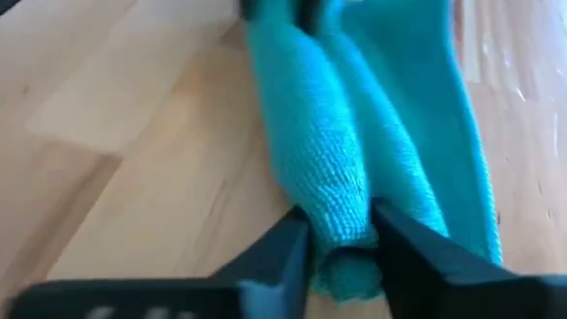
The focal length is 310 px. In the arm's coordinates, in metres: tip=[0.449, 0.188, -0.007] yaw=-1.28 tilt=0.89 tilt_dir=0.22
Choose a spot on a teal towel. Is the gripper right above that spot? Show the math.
Teal towel: pixel (373, 134)
Going straight down, the gripper lands at: (342, 212)
Gap right in the picture ≈ 0.012 m
Gap up in the picture ≈ 0.030 m
Picture right, in the arm's axes = (cos(yaw), sin(yaw)) = (cos(-1.28), sin(-1.28)) = (0.287, -0.958)
Picture up, in the arm's axes = (-sin(yaw), cos(yaw)) = (0.958, 0.287)
Move = gap right × picture right + gap up × picture up = 0.012 × (0.287, -0.958) + 0.030 × (0.958, 0.287) = (0.032, -0.003) m
New position = tip + move = (0.449, 0.188) + (0.032, -0.003) = (0.481, 0.185) m
Length of the move = √(0.032² + (-0.003)²) = 0.032 m
Lined up (within 0.02 m)? 0.032 ≥ 0.02, so no
